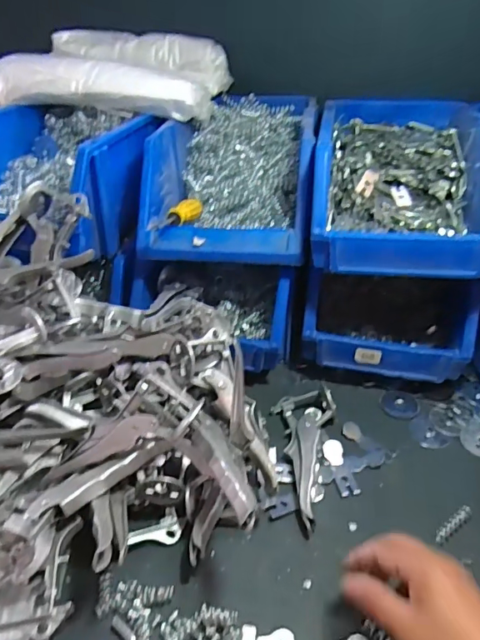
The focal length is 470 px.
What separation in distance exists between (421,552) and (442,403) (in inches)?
11.13

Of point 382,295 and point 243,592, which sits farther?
point 382,295

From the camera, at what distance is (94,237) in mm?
580

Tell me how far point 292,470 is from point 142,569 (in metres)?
0.172

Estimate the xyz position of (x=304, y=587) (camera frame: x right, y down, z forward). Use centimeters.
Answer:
(5.5, 22.9, 40.2)

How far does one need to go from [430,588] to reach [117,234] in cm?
50.2

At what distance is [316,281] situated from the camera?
0.562m

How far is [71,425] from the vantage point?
17.84 inches

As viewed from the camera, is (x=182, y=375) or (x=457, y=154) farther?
(x=457, y=154)

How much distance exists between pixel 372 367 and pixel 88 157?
1.346 ft

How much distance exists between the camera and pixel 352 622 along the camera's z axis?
0.378 m

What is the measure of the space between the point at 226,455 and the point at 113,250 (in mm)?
324

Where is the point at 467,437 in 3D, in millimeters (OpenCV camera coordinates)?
(258, 134, 532)

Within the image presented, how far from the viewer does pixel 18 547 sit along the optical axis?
0.362 m

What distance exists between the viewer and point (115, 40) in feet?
2.383

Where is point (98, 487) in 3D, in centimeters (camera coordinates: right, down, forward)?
(-12.4, 14.8, 41.3)

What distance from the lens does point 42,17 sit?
2.706ft

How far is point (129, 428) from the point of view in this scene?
0.415 m

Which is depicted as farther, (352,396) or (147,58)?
(147,58)

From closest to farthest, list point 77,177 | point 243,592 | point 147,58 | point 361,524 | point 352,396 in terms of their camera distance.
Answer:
point 243,592 < point 361,524 < point 77,177 < point 352,396 < point 147,58

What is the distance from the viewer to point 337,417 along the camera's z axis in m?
0.553

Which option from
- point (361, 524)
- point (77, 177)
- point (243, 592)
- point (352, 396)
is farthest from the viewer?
point (352, 396)

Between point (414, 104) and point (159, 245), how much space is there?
1.447 ft
